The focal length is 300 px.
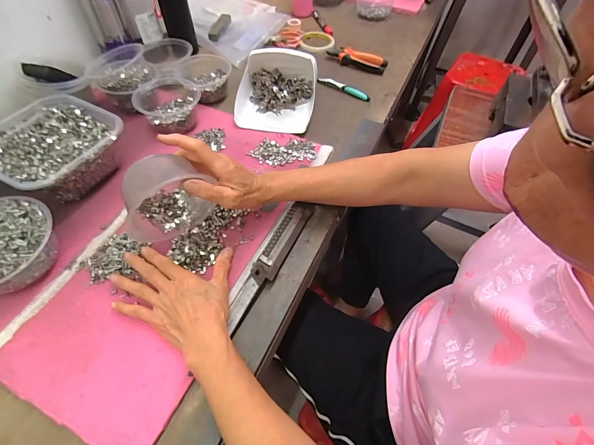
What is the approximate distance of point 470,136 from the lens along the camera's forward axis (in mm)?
659

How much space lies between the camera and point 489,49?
178.4 cm

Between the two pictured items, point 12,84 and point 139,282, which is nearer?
point 139,282

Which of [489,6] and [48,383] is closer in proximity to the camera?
[48,383]

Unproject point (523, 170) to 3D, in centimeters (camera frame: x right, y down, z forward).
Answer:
(7.5, -1.7, 10.0)

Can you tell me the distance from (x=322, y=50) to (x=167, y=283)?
0.69 meters

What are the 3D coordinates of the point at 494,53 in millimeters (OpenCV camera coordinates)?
(1201, -1026, 1833)

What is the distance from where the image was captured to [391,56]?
77.3 centimetres

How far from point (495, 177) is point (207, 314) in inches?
13.92

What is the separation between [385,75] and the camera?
2.411 feet

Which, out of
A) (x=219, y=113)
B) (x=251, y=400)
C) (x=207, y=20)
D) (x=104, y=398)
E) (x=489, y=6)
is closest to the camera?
(x=251, y=400)

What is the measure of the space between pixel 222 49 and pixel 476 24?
1629 millimetres

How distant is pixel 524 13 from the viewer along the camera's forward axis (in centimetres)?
169.5

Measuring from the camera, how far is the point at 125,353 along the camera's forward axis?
1.167ft

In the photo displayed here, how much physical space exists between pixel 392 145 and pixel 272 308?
1369 mm

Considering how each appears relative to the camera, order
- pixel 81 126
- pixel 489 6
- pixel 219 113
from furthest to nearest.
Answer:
pixel 489 6 → pixel 219 113 → pixel 81 126

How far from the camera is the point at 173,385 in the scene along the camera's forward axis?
0.34 m

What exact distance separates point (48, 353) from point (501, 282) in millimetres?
483

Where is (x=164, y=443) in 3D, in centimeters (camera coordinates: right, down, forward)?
(-13.9, 23.2, 31.7)

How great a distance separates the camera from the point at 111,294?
39.4 centimetres

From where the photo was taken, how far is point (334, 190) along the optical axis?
1.428 feet

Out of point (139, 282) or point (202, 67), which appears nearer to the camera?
point (139, 282)

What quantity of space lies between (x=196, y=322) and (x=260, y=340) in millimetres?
88
